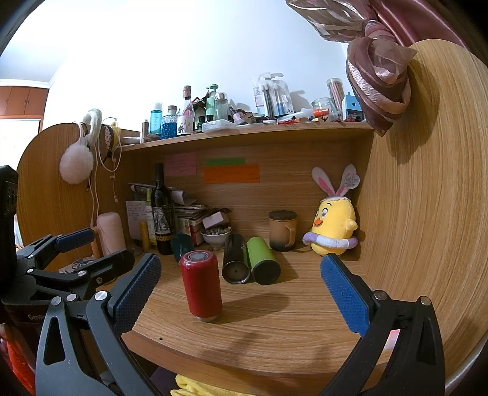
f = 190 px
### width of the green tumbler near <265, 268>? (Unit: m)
Roughly 0.057 m.

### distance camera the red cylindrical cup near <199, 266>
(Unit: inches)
Approximately 10.3 in.

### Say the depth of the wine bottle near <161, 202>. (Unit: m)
0.545 m from the camera.

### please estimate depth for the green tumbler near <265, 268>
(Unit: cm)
39.8 cm from the camera.

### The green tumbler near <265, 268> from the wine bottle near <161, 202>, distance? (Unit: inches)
About 14.3 in apart.

